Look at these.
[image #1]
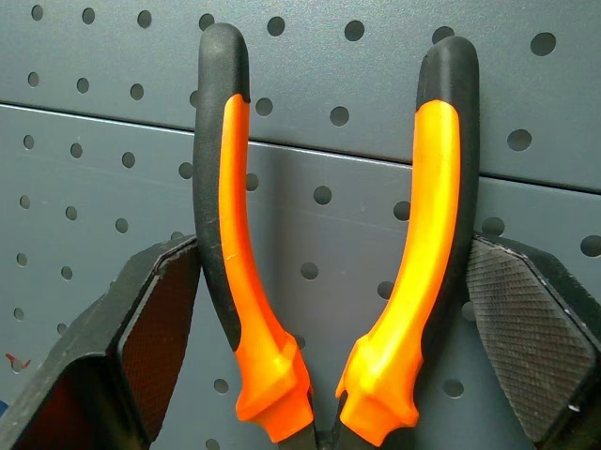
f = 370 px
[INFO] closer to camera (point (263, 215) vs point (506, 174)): point (506, 174)
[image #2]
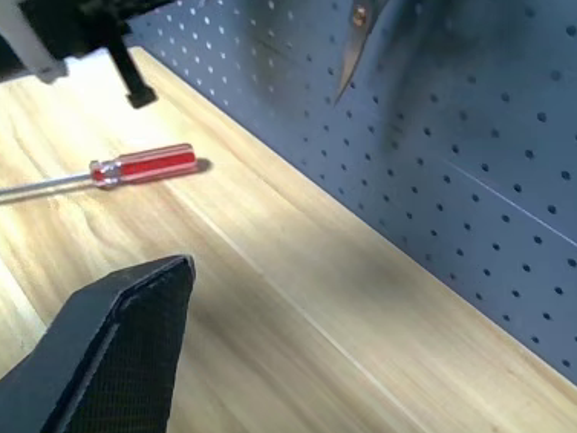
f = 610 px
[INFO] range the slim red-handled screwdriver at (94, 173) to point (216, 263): 14.4 cm
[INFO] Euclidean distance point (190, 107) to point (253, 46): 10.4 cm
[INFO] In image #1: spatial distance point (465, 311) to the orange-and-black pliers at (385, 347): 3.6 cm
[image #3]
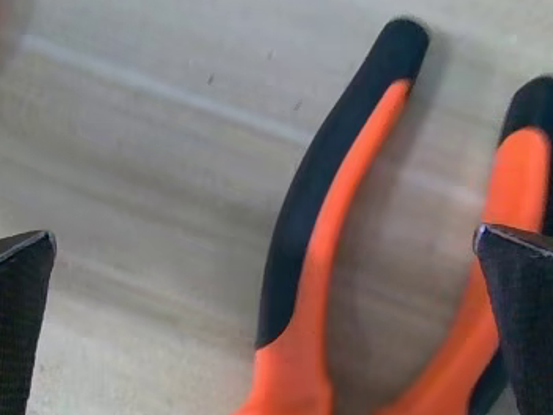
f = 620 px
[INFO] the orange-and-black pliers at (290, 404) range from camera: 12.5 cm
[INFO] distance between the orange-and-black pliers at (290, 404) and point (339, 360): 1.9 cm
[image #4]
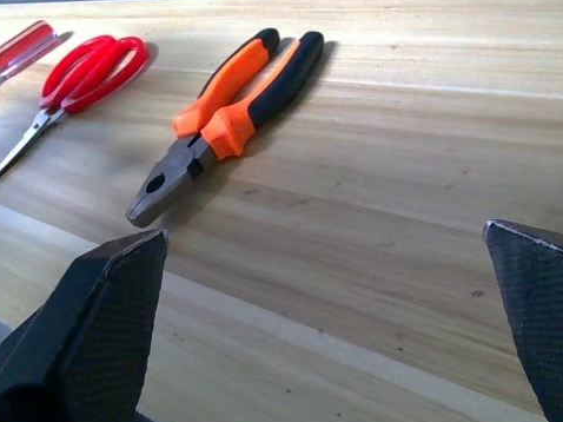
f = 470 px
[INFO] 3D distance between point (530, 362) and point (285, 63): 22.5 cm
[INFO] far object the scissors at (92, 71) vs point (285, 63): the scissors at (92, 71)
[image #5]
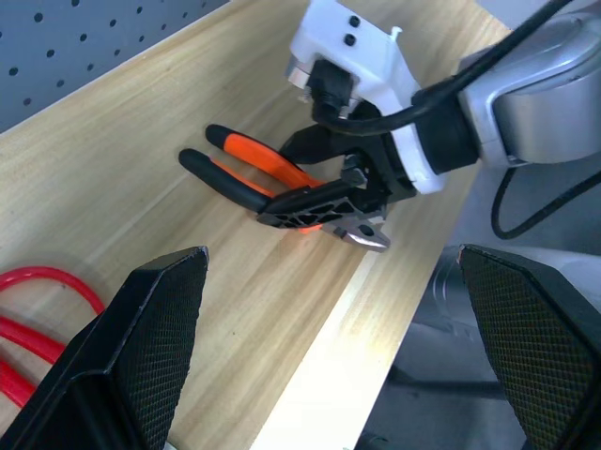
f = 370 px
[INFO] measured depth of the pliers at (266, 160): 26.2 cm
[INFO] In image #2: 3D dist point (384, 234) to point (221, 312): 16.7 cm
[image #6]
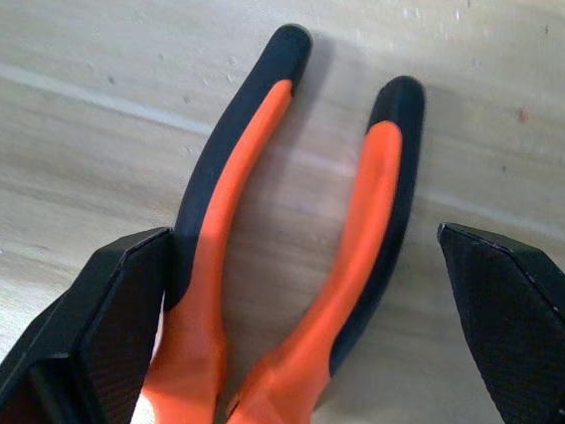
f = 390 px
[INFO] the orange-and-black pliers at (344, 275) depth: 9.5 cm
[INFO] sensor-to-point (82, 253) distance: 10.4 cm
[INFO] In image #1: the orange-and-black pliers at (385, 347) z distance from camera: 8.3 cm
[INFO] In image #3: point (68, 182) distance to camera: 14.8 cm
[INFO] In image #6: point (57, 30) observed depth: 11.3 cm
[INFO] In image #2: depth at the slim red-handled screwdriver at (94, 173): 51.4 cm
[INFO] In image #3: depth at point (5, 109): 15.3 cm
